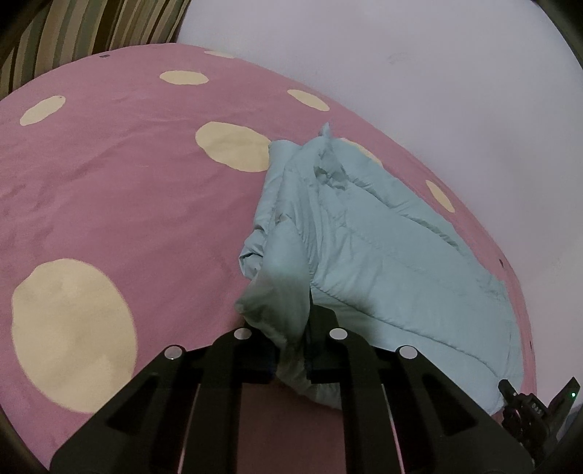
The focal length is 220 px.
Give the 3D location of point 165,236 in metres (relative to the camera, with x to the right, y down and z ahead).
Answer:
(-0.094, -0.001, 0.144)

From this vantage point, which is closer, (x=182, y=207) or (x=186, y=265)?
(x=186, y=265)

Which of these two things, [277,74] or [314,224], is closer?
[314,224]

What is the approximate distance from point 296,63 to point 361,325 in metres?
0.707

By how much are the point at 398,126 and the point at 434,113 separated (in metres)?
0.128

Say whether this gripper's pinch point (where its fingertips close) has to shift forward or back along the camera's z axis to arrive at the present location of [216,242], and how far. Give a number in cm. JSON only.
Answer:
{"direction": "forward", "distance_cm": 3.0}

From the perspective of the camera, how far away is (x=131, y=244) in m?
0.127

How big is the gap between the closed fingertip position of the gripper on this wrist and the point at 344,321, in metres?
0.046

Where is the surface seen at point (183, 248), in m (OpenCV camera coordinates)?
(-0.079, 0.008, 0.145)

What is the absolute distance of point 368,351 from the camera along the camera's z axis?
6.7cm

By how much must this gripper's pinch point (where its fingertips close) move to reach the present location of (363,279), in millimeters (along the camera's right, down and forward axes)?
(56, -1, 43)

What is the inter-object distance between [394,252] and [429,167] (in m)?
0.542

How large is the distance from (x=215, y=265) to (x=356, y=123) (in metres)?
0.517

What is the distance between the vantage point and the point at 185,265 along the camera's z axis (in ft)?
0.456

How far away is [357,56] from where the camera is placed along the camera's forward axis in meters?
0.460

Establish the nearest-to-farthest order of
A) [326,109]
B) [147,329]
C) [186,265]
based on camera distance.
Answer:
[147,329]
[186,265]
[326,109]

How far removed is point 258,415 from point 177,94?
1.364 ft

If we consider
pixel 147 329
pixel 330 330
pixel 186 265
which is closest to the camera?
pixel 330 330

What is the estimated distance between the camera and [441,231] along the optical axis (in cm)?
29.2

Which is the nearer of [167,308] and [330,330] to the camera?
[330,330]

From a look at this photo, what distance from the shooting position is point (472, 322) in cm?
22.3

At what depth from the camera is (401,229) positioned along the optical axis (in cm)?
24.4

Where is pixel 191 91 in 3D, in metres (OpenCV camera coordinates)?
(-0.176, -0.250, 0.292)

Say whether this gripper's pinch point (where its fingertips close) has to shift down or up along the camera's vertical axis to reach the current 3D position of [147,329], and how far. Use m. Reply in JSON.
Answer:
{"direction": "down", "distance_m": 0.021}

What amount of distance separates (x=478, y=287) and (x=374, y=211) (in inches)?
10.61

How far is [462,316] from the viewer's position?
21.6cm

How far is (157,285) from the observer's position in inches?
4.80
